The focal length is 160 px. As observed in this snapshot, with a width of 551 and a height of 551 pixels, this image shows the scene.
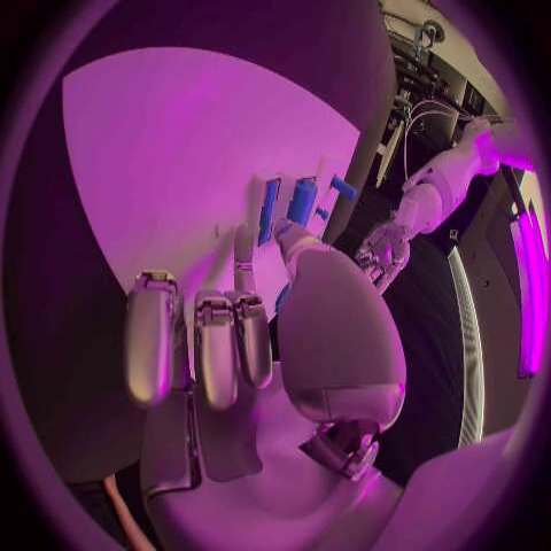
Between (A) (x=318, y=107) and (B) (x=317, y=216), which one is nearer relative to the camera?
(A) (x=318, y=107)

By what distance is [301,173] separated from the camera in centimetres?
15.7

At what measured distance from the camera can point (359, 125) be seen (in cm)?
22.2

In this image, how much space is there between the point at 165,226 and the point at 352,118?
0.290m

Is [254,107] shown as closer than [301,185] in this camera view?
Yes

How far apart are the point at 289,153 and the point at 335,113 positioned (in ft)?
0.319

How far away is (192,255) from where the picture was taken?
10.7cm

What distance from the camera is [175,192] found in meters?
0.074

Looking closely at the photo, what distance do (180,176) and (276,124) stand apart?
0.078m

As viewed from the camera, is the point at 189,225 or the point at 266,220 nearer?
the point at 189,225

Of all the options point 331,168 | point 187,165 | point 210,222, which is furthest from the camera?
point 331,168

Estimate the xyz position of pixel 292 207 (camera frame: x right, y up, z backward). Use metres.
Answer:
(0.021, 0.055, -0.154)

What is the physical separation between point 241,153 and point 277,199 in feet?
0.201

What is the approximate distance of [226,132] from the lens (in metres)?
0.078

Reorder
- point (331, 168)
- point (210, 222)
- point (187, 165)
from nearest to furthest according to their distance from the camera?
point (187, 165)
point (210, 222)
point (331, 168)

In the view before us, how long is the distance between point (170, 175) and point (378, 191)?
2033 millimetres

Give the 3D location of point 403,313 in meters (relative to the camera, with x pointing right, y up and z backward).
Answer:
(0.956, -0.231, -0.871)

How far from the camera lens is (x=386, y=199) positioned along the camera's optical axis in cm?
142.8

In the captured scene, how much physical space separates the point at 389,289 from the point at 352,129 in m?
1.078

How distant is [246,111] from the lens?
0.257ft

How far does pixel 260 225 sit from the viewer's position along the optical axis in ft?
0.498

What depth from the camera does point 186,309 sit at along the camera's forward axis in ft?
0.418

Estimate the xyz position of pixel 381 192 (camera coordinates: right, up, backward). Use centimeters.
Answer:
(128.7, 76.5, -145.1)
